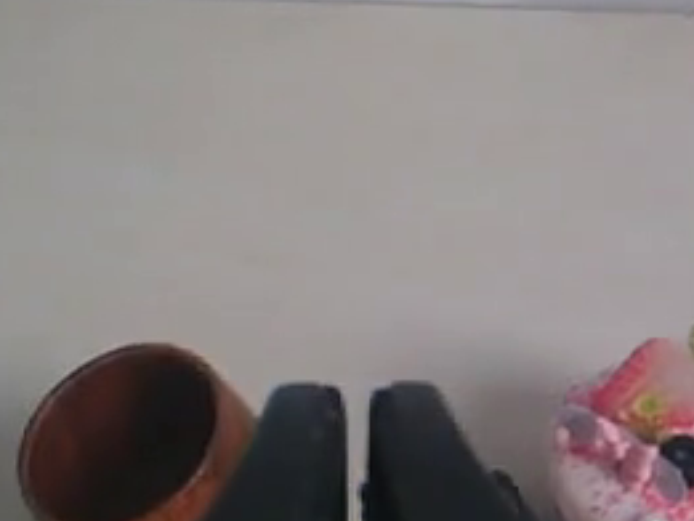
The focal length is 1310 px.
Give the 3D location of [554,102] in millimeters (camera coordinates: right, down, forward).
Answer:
(92, -70, 575)

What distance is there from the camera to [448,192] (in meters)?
0.56

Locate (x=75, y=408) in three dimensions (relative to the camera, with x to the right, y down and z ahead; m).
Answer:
(-0.086, 0.046, 0.425)

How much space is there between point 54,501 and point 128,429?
0.122ft

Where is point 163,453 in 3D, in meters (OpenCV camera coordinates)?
(-0.061, 0.064, 0.447)

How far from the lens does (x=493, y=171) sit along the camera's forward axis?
558 mm

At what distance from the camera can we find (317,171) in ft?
1.90

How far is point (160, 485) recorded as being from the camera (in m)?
0.45

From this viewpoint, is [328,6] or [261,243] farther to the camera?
[328,6]

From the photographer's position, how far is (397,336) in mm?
512

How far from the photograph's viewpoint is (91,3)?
27.71 inches

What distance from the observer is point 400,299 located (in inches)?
20.60

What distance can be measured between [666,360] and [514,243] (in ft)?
0.44

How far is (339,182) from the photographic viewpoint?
1.879 feet

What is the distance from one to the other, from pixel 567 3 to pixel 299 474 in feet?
1.77

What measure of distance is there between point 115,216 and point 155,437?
16.8 centimetres

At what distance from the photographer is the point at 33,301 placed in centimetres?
56.5

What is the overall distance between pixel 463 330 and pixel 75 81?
268 millimetres

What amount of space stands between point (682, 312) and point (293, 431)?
0.40 metres
